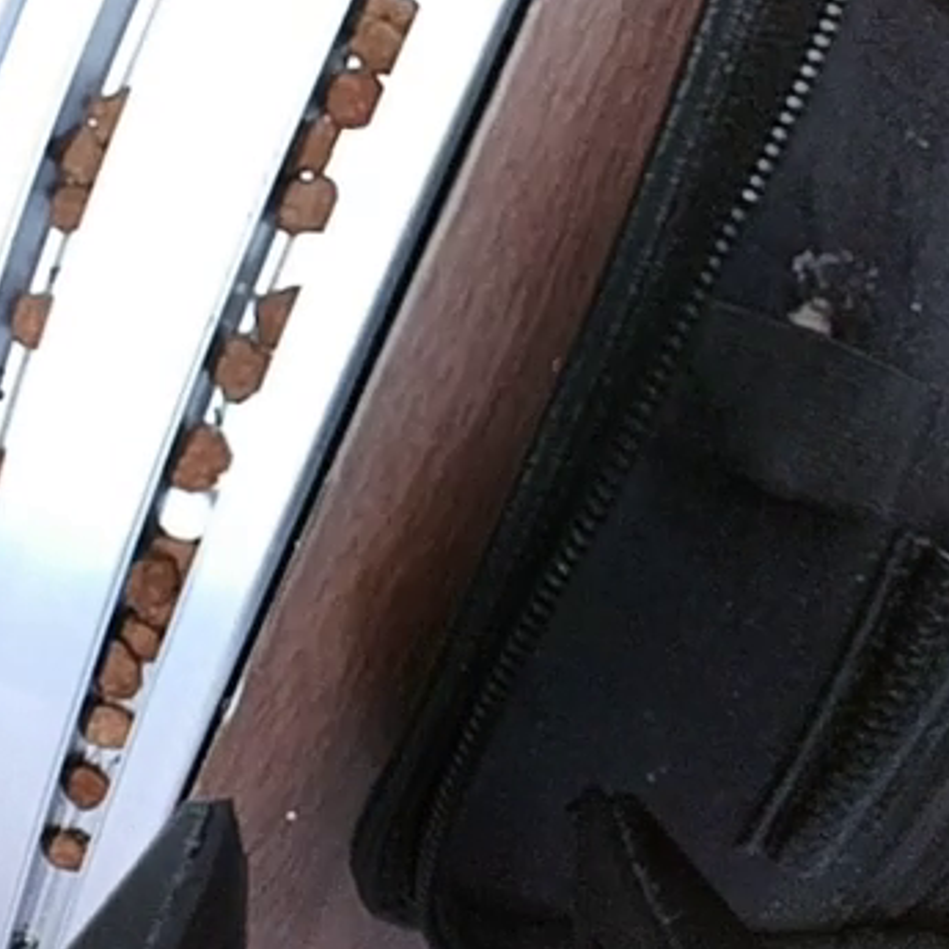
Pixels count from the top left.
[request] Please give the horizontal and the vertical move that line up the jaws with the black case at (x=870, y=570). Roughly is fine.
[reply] Shift it 6 centimeters to the right and 1 centimeter up.
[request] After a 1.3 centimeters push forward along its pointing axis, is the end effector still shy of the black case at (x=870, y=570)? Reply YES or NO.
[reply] YES
